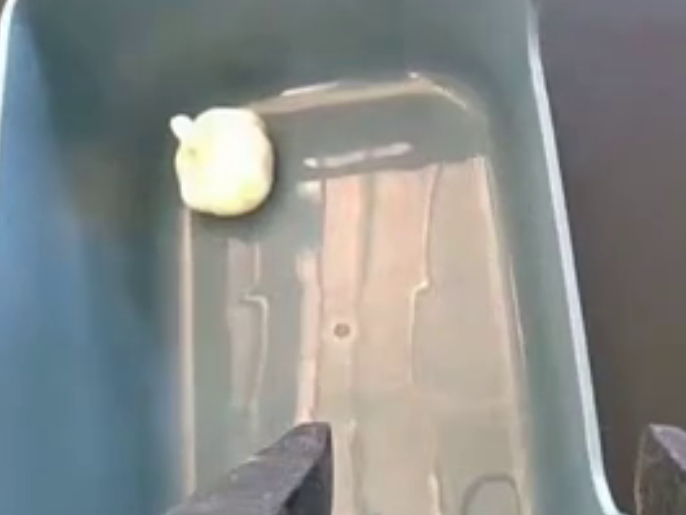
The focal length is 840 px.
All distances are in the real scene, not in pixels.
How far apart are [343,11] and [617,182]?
0.11m

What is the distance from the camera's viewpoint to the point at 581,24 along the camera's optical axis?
28.9 centimetres

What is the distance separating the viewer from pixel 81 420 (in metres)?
0.23

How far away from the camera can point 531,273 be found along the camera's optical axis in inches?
9.93

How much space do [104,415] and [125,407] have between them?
1.1 centimetres

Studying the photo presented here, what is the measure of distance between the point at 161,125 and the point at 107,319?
0.257ft

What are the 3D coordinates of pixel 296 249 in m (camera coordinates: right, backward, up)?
(-0.015, -0.278, 0.002)

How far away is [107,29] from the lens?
0.27 meters

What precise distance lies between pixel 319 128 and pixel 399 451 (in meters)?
0.11

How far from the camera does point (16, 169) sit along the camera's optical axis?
0.23 m

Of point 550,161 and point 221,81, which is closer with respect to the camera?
point 550,161

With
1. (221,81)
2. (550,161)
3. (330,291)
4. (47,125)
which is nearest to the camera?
(550,161)

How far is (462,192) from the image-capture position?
272mm

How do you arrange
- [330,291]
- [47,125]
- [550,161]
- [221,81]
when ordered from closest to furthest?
[550,161], [47,125], [330,291], [221,81]

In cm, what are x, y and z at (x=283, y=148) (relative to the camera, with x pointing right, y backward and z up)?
(-2.0, -29.2, 3.6)

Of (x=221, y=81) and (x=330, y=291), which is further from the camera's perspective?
(x=221, y=81)

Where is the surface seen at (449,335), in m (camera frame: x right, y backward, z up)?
(0.033, -0.256, -0.024)

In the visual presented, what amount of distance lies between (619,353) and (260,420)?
0.368ft

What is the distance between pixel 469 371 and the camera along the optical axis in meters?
0.25

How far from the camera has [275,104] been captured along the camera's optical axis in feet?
0.98

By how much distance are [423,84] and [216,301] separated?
10.1 cm

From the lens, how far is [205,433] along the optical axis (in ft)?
0.86

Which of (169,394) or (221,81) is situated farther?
(221,81)
